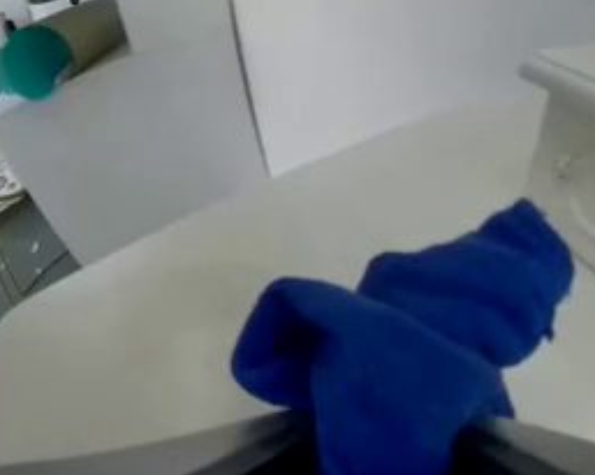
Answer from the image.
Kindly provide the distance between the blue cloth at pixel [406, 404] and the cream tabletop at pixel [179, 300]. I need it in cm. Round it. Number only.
13
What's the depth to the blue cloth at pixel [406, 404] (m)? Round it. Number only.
0.08
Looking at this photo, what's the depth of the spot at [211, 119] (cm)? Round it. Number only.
92
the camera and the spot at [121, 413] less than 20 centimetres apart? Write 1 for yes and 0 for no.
1
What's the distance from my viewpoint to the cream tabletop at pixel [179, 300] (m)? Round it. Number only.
0.18
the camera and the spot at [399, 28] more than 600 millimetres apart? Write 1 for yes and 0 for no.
0
